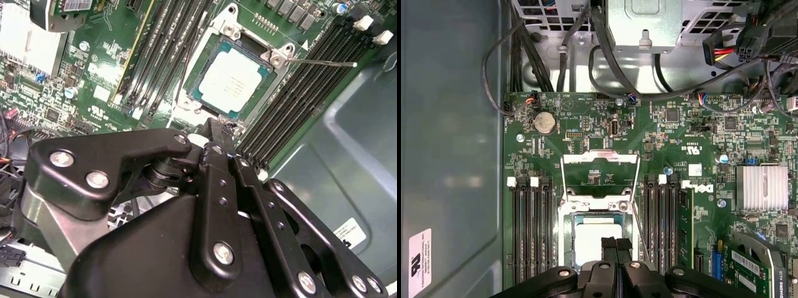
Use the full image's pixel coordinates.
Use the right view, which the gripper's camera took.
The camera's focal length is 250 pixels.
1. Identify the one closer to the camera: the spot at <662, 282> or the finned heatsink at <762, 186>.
Looks like the spot at <662, 282>.
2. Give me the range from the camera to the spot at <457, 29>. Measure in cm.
16.0 cm from the camera.
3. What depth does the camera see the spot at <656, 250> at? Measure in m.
Estimated at 0.234 m.
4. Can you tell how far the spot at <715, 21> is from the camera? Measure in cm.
The camera is 22.5 cm from the spot at <715, 21>.
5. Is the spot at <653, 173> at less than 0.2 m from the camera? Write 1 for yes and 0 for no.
0
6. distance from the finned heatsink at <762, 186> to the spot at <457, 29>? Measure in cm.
Somewhere around 28.1 cm.
